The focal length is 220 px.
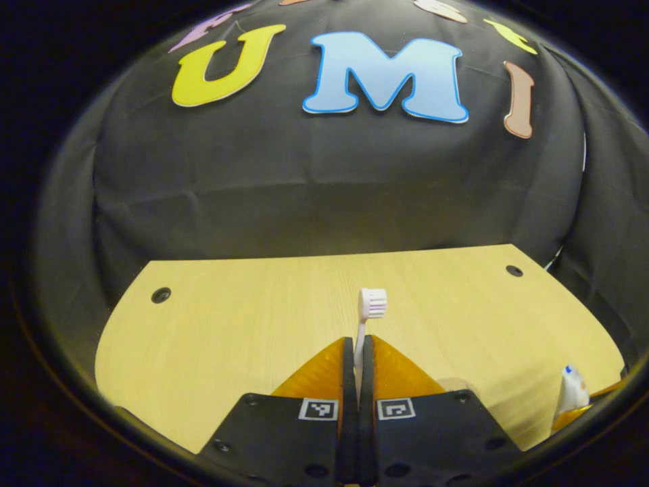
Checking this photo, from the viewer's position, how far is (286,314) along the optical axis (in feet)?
1.07

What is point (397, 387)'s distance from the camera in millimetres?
73

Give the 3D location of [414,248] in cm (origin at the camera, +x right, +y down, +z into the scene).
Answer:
(21.8, 1.4, 48.9)

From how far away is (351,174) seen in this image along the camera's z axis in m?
0.42

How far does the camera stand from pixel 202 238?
486mm

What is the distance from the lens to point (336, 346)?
0.12m

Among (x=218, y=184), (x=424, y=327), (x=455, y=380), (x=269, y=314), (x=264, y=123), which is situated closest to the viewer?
(x=455, y=380)

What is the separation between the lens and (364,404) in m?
0.06

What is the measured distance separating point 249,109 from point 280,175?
0.20m

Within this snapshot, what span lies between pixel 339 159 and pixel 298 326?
362 millimetres

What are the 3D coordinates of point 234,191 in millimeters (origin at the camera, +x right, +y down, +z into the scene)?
(-204, -130, 440)

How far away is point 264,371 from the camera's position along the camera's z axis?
9.00 inches

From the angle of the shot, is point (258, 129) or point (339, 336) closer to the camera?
point (339, 336)

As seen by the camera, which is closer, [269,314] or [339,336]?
[339,336]

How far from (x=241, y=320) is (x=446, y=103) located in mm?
645

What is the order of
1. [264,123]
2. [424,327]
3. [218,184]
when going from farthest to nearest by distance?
1. [218,184]
2. [264,123]
3. [424,327]

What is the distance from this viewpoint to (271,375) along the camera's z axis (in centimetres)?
22.4

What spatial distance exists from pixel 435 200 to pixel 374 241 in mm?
183

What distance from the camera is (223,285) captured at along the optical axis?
38.5 centimetres

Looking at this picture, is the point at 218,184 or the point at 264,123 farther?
the point at 218,184

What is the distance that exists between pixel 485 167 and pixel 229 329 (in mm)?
670

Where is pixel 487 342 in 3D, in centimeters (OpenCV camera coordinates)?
(25.5, 18.4, 23.3)

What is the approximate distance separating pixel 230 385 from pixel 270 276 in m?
0.25
